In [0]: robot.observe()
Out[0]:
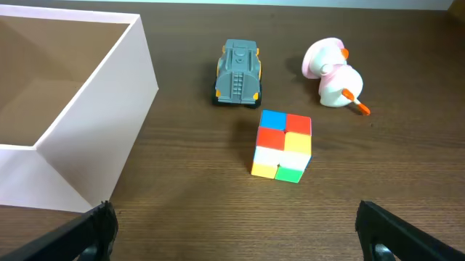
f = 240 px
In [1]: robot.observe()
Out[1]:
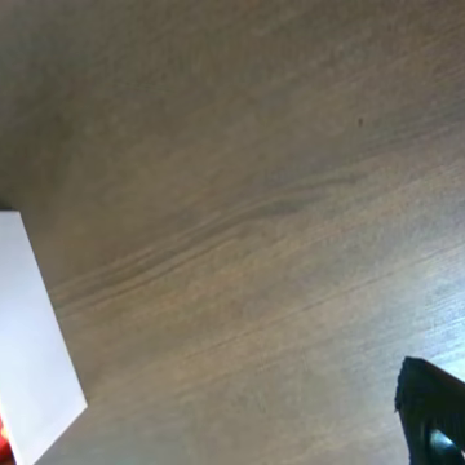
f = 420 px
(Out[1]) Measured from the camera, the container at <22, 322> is 0.32 meters away.
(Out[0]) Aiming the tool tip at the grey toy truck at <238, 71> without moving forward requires 0.01 meters right and 0.02 meters up.
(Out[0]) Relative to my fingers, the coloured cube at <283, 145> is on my right.
